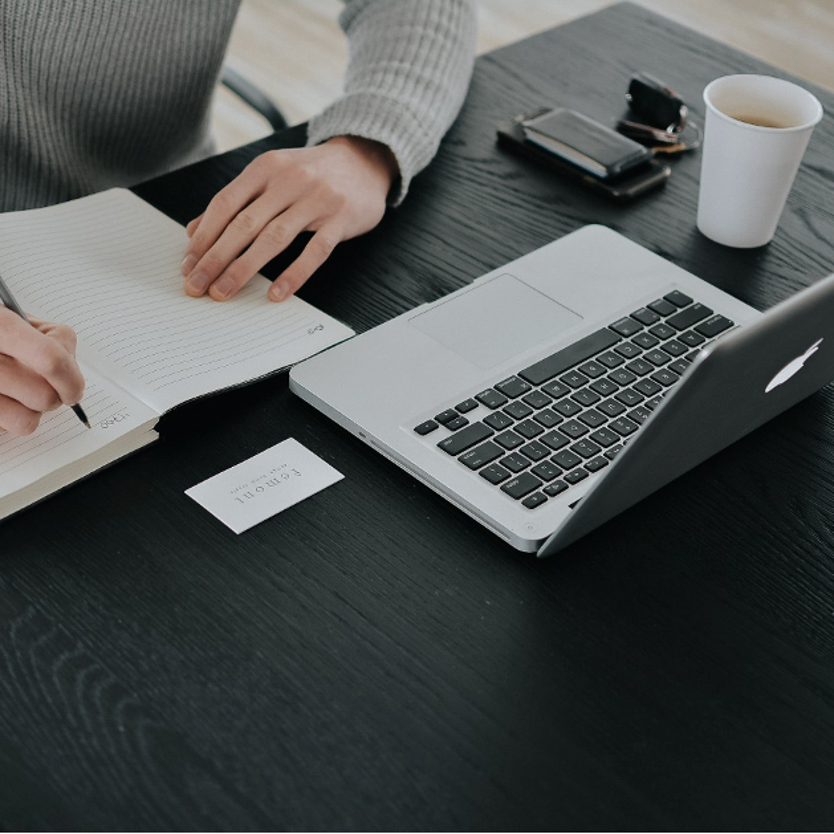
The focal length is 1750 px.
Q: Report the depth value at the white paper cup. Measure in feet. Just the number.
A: 3.8
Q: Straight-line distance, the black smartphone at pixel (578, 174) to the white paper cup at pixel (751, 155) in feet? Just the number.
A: 0.5
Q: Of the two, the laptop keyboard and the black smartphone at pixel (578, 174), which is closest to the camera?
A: laptop keyboard
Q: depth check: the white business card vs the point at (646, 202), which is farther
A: point at (646, 202)
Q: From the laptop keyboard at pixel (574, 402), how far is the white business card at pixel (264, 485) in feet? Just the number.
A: 0.6
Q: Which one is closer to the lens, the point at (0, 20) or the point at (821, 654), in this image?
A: point at (821, 654)
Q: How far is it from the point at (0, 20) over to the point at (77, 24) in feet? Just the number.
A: 0.2
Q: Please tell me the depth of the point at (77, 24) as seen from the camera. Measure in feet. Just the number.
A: 4.2
